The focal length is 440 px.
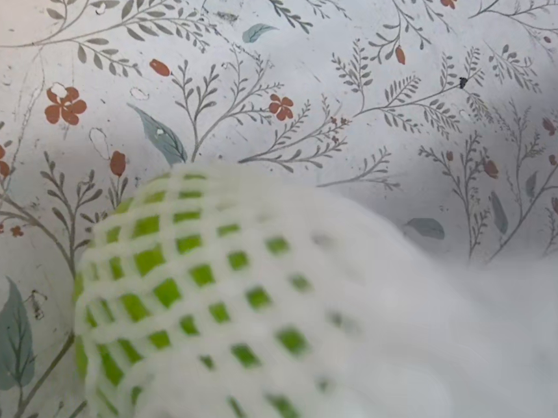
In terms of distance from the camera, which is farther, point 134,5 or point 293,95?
point 293,95

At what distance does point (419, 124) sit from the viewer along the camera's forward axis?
0.875ft

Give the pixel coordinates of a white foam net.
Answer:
[331,356]

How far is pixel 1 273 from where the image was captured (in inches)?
4.69

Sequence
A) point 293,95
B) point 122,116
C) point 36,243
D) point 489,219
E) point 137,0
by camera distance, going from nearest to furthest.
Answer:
point 36,243, point 122,116, point 137,0, point 293,95, point 489,219

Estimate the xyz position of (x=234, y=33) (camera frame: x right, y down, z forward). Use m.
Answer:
(-0.022, -0.077, 0.210)

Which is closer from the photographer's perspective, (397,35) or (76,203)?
(76,203)

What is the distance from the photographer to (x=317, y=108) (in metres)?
0.227

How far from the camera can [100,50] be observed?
16.5 cm

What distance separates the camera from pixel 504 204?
0.287 m

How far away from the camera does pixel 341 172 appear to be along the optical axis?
22.1 cm

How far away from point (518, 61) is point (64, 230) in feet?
1.062

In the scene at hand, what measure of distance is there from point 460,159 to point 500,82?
82 millimetres

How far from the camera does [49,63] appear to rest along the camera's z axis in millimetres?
150

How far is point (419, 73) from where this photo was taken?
284 millimetres

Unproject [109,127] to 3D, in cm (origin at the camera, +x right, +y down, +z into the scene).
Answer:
(-6.4, -3.0, 15.7)

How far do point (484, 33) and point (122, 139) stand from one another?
0.270 metres

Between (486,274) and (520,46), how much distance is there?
17.7 centimetres
